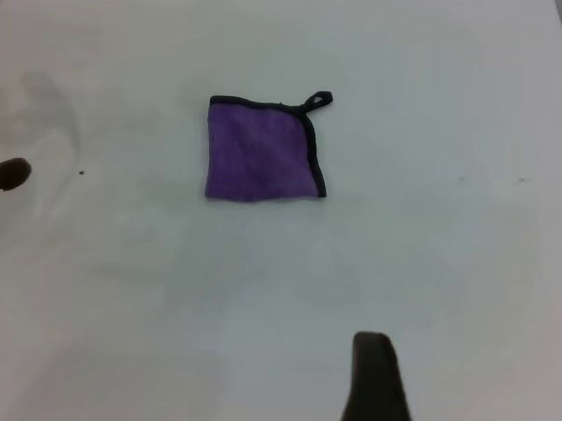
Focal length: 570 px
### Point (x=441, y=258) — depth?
approx. 0.521 m

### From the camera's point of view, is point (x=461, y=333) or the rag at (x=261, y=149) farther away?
the rag at (x=261, y=149)

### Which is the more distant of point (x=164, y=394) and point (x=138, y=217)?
point (x=138, y=217)

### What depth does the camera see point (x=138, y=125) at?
approx. 0.596 m

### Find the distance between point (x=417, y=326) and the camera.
approx. 0.487 m

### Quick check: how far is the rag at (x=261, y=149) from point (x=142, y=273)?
approx. 0.167 m

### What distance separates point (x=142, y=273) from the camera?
approx. 0.508 m

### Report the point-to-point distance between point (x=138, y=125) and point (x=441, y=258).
approx. 0.330 m

